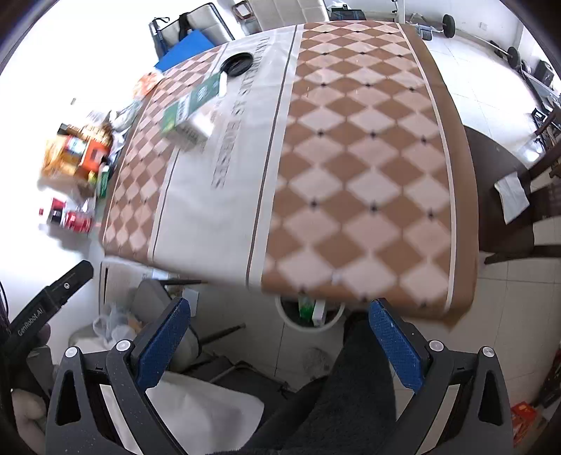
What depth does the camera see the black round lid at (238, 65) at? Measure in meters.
Somewhere near 0.423 meters.
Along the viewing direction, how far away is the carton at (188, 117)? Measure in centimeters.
Around 34.0 centimeters.
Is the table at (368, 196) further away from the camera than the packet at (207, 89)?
No.
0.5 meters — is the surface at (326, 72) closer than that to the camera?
Yes.
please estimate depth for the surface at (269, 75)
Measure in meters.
It's 0.385 meters away.
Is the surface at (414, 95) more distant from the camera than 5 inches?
Yes.
